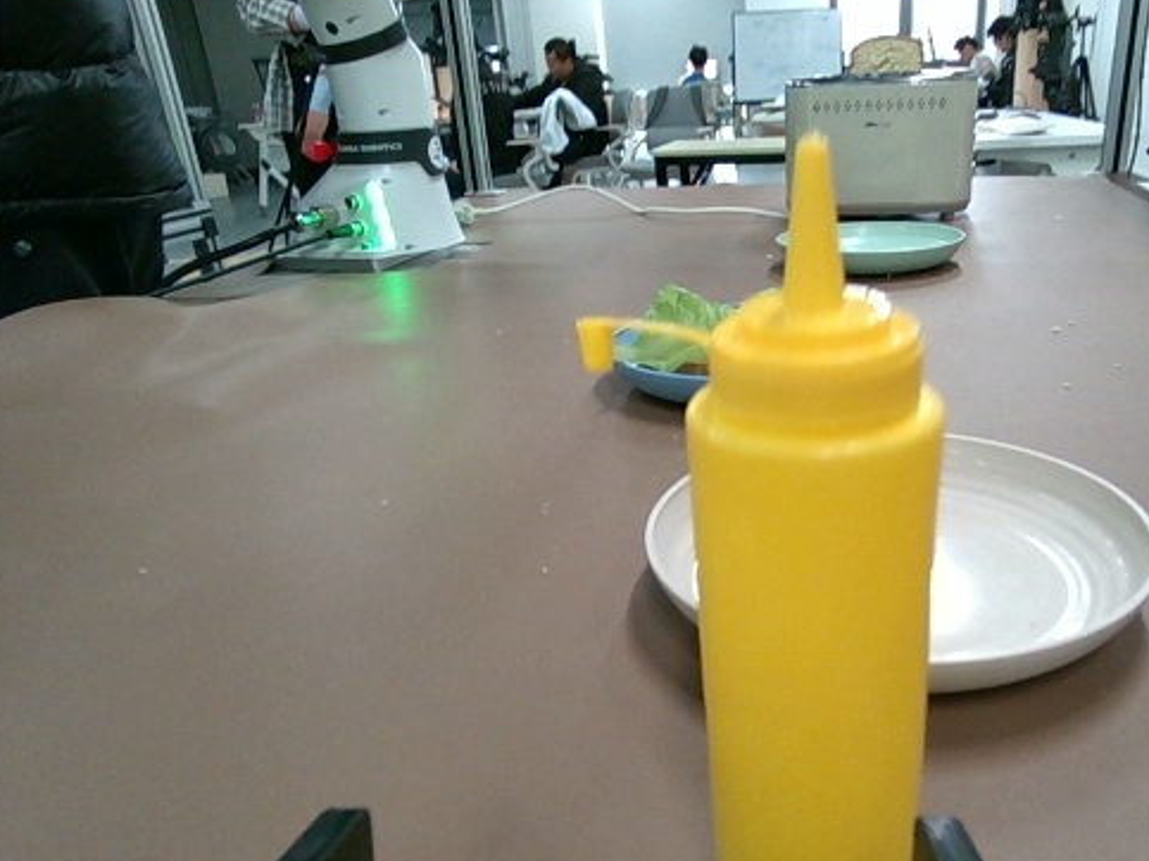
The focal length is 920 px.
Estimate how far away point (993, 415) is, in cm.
54.8
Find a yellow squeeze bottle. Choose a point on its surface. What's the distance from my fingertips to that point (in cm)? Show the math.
Where the fingertips would meet: at (652, 836), depth ≈ 16.4 cm
Yellow squeeze bottle: at (814, 426), depth ≈ 14.9 cm
Forward = object depth - fingertip depth = 14.9 - 16.4 = -1.5 cm
Right of the fingertips ≈ 2.7 cm
Down from the fingertips ≈ -7.2 cm
Straight-line distance = √(forward² + right² + down²) = √((-1.5)² + 2.7² + (-7.2)²) = 7.8 cm
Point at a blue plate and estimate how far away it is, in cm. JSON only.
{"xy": [641, 376], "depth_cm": 57.4}
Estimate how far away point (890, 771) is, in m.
0.186
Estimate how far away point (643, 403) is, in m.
0.593
